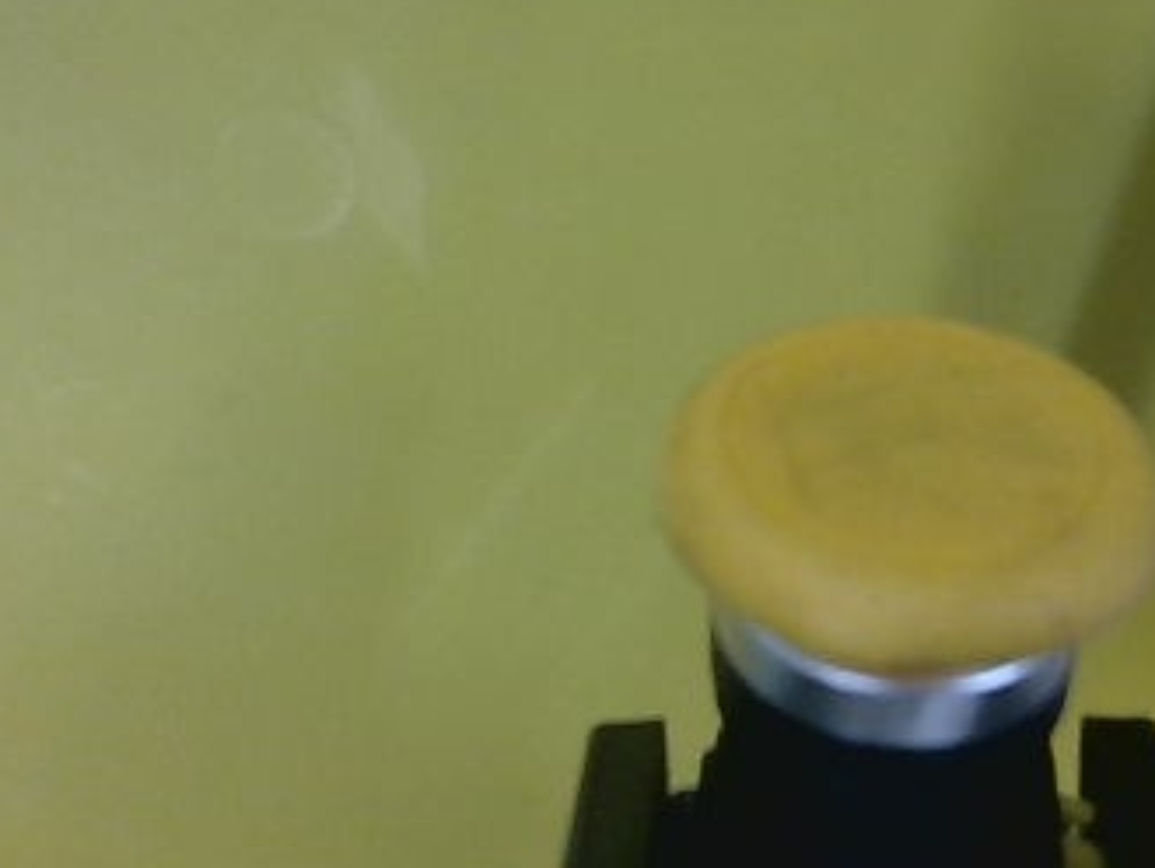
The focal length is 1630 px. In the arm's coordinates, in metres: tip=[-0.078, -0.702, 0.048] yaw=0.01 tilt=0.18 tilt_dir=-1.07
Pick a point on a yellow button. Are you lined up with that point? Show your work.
Yellow button: at (911, 495)
Going straight down, the gripper lands at: (812, 588)
Gap right in the image: about -0.001 m
Gap up in the image: about 0.045 m
Image right, in the arm's axes = (cos(yaw), sin(yaw)) = (cos(0.01), sin(0.01)) = (1.000, 0.010)
Image up, in the arm's axes = (-sin(yaw), cos(yaw)) = (-0.010, 1.000)
Move = gap right * image right + gap up * image up = -0.001 * (1.000, 0.010) + 0.045 * (-0.010, 1.000) = (-0.001, 0.045) m
Goal = tip + move = (-0.078, -0.702) + (-0.001, 0.045) = (-0.079, -0.657) m
Length of the move = sqrt((-0.001)^2 + 0.045^2) = 0.045 m
Lined up (within 0.02 m)? 0.045 >= 0.02, so no
